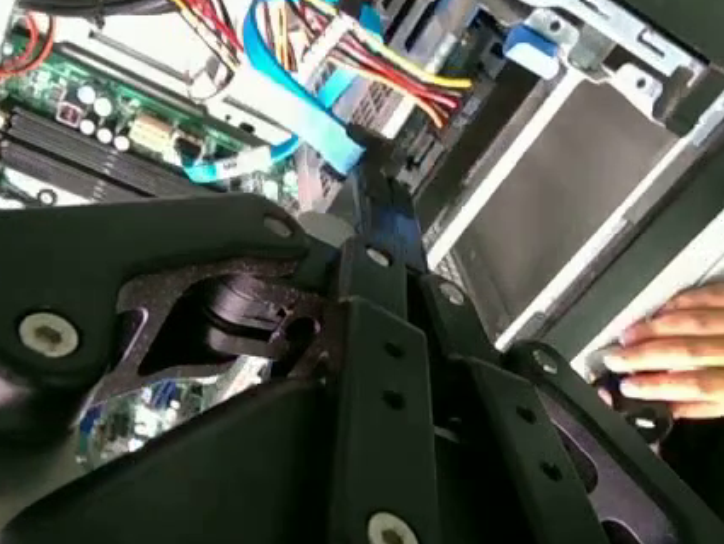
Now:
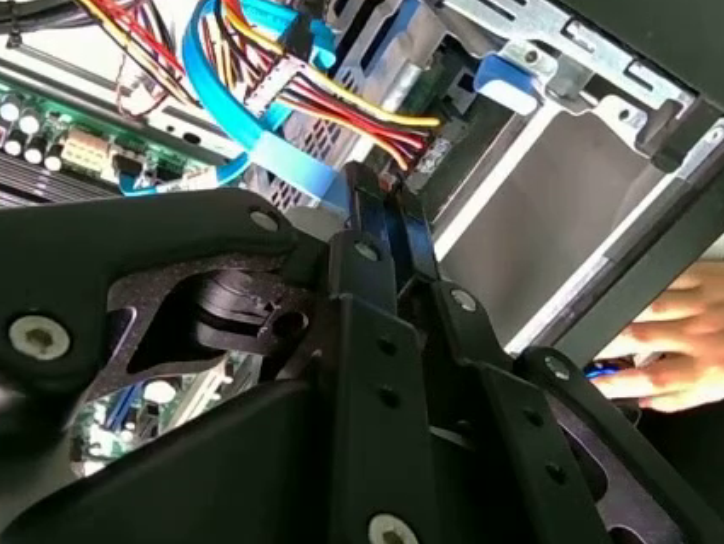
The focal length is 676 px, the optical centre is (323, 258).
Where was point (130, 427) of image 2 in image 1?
[175, 405]
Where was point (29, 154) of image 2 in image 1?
[101, 134]
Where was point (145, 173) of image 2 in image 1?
[203, 156]
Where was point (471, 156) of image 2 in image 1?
[500, 116]
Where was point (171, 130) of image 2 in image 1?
[228, 119]
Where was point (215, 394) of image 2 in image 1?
[256, 377]
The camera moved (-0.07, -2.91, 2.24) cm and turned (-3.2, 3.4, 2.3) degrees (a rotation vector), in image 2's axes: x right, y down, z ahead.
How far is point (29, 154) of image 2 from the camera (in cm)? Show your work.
Match in image 1: (101, 134)
Lens distortion: small
Without the rotation = (101, 134) rotated by (3.2, -3.4, -2.3) degrees = (47, 102)
Disparity in y = 102 − 154 = -52 px
Pixels from centre = 102 − 258 = -156 px
Depth = (focal length × move down − pixels from centre × move ahead) / disparity = (676 × (-2.91) − (-156) × 2.24) / (-52) = (-1967.16 − (-349.44)) / (-52) = -1617.72 / (-52) = 31.1 cm
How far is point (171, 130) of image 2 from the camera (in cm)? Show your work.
Match in image 1: (228, 119)
Lens distortion: small
Without the rotation = (228, 119) rotated by (3.2, -3.4, -2.3) degrees = (179, 82)
Disparity in y = 82 − 130 = -48 px
Pixels from centre = 82 − 258 = -176 px
Depth = (focal length × move down − pixels from centre × move ahead) / disparity = (676 × (-2.91) − (-176) × 2.24) / (-48) = (-1967.16 − (-394.24)) / (-48) = -1572.92 / (-48) = 32.8 cm
